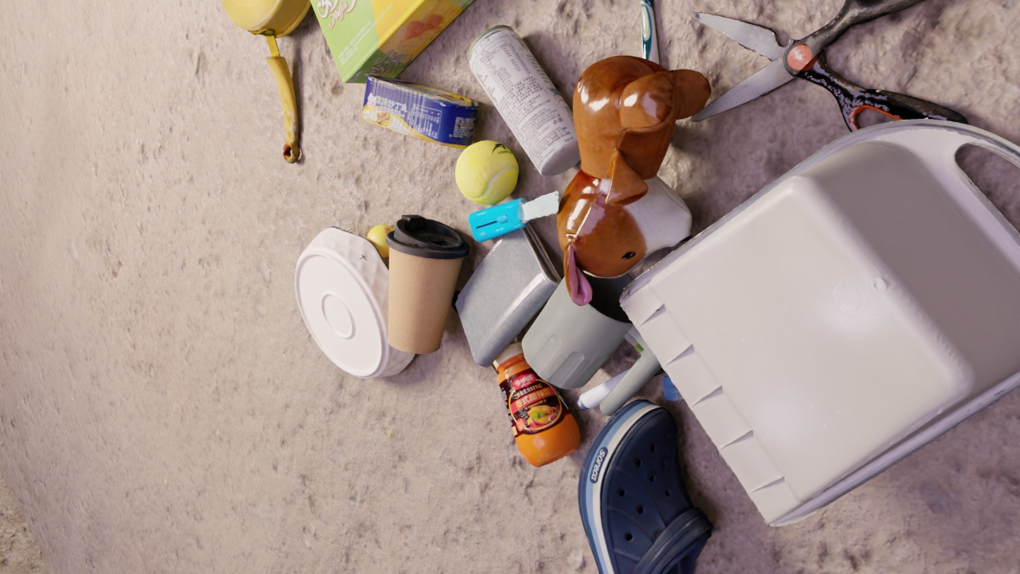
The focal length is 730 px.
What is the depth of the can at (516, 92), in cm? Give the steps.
Endpoints: (484, 33), (573, 167)
Actual size ~ 15.6 cm
Size in pixels = sqrt((573 - 484)**2 + (167 - 33)**2) = 161 px
Depth = focal length * actual size / size in pixels = 730 * 15.6 / 161 = 70.7 cm
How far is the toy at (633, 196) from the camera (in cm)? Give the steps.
Endpoints: (622, 56), (586, 305)
Actual size ~ 20.9 cm
Size in pixels = sqrt((622 - 586)**2 + (305 - 56)**2) = 252 px
Depth = focal length * actual size / size in pixels = 730 * 20.9 / 252 = 60.5 cm
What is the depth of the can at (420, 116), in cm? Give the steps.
Endpoints: (363, 98), (475, 124)
Actual size ~ 12.4 cm
Size in pixels = sqrt((475 - 363)**2 + (124 - 98)**2) = 115 px
Depth = focal length * actual size / size in pixels = 730 * 12.4 / 115 = 78.7 cm
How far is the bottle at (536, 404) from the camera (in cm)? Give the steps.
Endpoints: (505, 349), (560, 458)
Actual size ~ 13.1 cm
Size in pixels = sqrt((560 - 505)**2 + (458 - 349)**2) = 122 px
Depth = focal length * actual size / size in pixels = 730 * 13.1 / 122 = 78.4 cm
